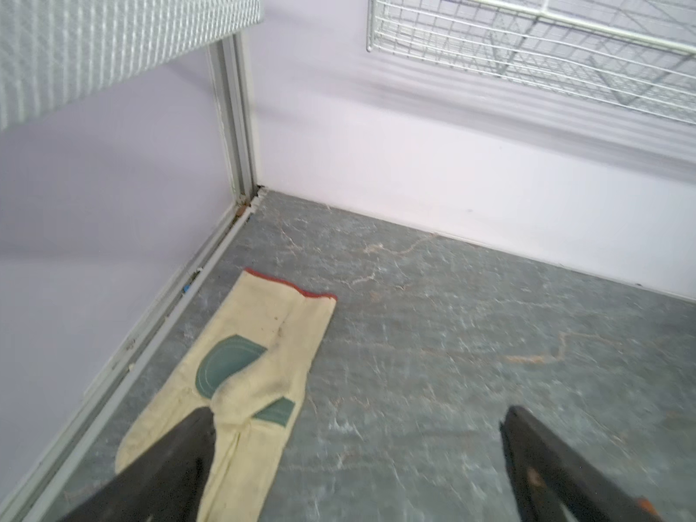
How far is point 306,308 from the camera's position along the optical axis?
0.37 meters

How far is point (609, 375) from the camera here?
0.38m

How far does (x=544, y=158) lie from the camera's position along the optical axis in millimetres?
425

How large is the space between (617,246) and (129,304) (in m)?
0.73

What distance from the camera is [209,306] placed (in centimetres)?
37.1

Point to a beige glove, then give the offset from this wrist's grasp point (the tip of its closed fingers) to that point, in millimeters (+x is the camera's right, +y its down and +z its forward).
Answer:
(266, 344), offset (-95, 40, 242)

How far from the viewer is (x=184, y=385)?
0.977 feet

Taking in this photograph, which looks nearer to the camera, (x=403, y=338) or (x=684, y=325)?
(x=403, y=338)

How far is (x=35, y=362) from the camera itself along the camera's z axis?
272 mm

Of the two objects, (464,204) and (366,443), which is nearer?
(366,443)

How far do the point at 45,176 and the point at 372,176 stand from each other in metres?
0.39

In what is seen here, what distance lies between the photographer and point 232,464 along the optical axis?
0.855 feet

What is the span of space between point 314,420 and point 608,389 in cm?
36.7

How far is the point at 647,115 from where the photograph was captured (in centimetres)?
37.3

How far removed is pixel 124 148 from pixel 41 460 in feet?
0.98

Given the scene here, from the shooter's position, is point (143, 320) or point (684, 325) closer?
point (143, 320)

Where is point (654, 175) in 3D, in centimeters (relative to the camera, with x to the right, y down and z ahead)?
(43.8, -11.5, 41.0)

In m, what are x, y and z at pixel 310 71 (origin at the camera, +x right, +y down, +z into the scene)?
(-0.051, -0.245, 0.403)
